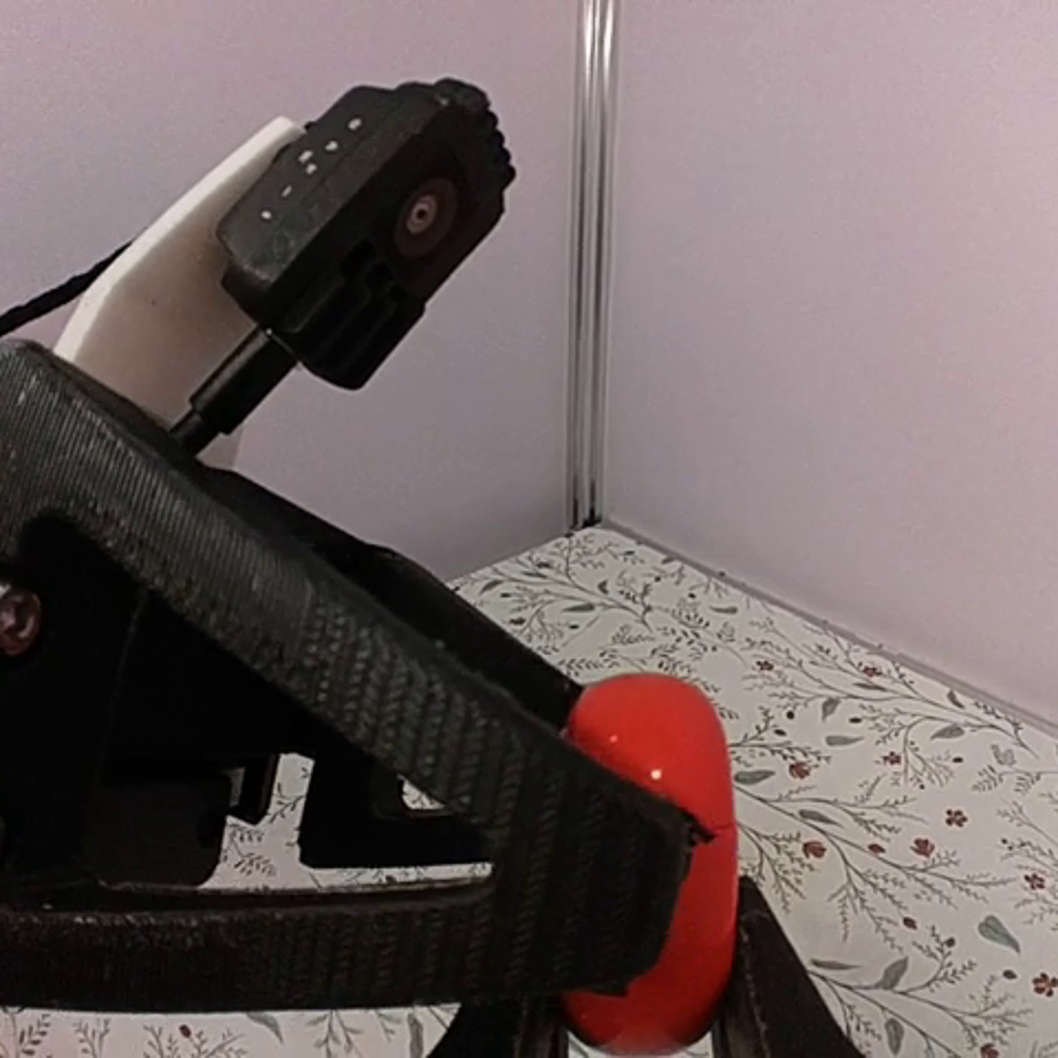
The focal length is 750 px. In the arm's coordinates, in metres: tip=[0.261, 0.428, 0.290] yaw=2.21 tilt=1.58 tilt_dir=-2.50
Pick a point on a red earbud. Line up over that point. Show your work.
Red earbud: pixel (653, 728)
Where the gripper would land: (638, 909)
Error right in the picture ≈ 0.000 m
Error up in the picture ≈ -0.005 m, ignoring height (the point only appears above the landing spot because of the viewpoint)
Picture right, in the arm's axes = (cos(yaw), sin(yaw)) = (cos(2.21), sin(2.21)) = (-0.597, 0.803)
Picture up, in the arm's axes = (-sin(yaw), cos(yaw)) = (-0.803, -0.597)
Move = error right × picture right + error up × picture up = 0.000 × (-0.597, 0.803) + (-0.005) × (-0.803, -0.597) = (0.004, 0.003) m
Target = tip + move = (0.261, 0.428) + (0.004, 0.003) = (0.265, 0.431) m
Length of the move = √(0.004² + 0.003²) = 0.005 m
Already lined up (within 0.02 m)? 0.005 < 0.02, so yes
